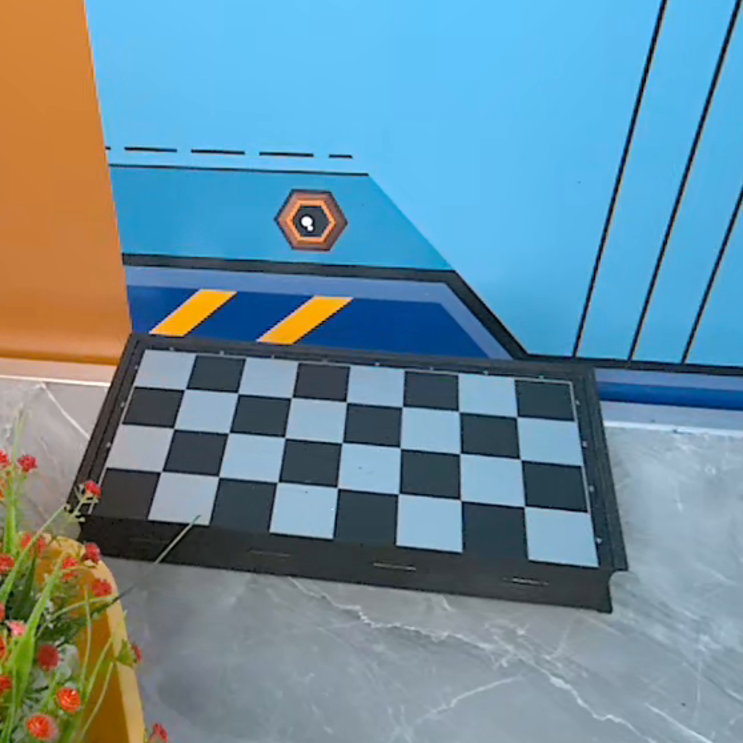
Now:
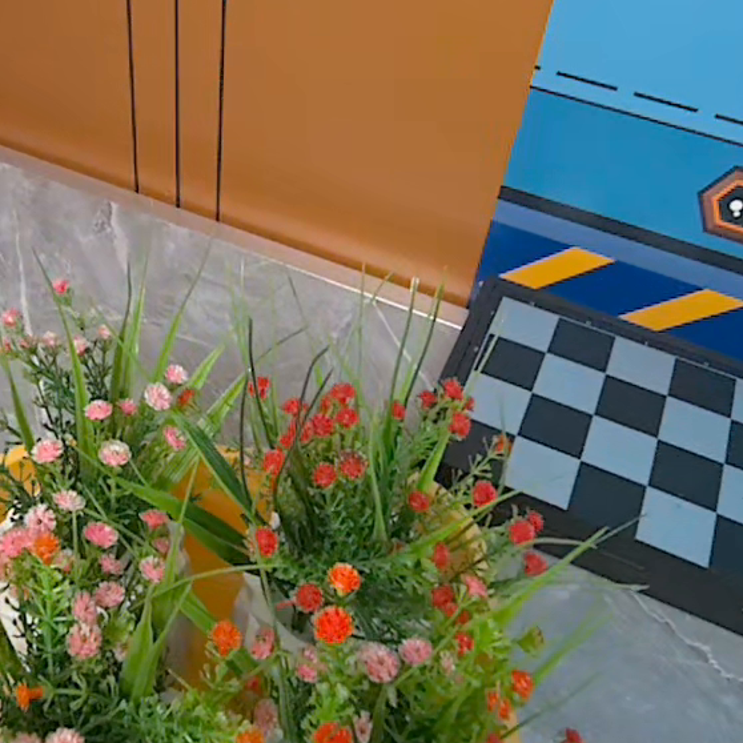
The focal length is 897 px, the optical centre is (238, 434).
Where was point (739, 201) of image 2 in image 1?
[307, 217]
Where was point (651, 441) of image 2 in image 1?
[280, 442]
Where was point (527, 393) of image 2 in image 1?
[170, 430]
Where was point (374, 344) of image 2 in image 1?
[44, 423]
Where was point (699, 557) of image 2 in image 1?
[325, 531]
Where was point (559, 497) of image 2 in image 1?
[202, 515]
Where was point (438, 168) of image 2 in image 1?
[63, 253]
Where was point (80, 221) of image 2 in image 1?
out of view
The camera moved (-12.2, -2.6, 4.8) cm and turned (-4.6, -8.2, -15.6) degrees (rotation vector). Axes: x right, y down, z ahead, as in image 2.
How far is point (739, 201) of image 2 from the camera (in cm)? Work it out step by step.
Match in image 1: (307, 217)
Lens distortion: small, but non-square pixels can throw off triangulation
Estimated depth ≈ 52.2 cm
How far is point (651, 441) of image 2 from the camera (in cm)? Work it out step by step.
Match in image 1: (280, 442)
Lens distortion: small
Corrected for the turn = (280, 442) rotated by (4.6, 8.2, 15.6) degrees = (415, 399)
Disparity in x = 415 − 651 = -236 px
Pixels from centre = 415 − 238 = 177 px
Depth = (focal length × move right − pixels from centre × move ahead) ÷ disparity = (897 × (-12.2) − 177 × 4.8) ÷ (-236) = (-10943.4 − 849.6) ÷ (-236) = -11793 ÷ (-236) = 50.0 cm
